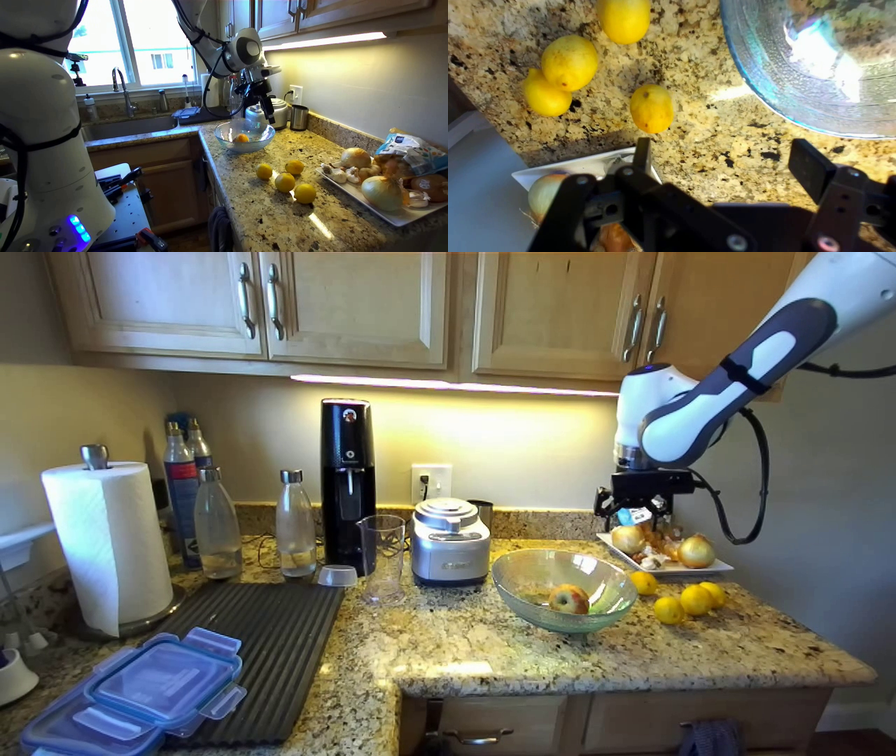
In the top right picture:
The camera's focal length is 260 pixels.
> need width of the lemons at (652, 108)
5.6 cm
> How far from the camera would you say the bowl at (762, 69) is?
24.1 cm
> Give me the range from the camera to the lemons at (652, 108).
31.8 cm
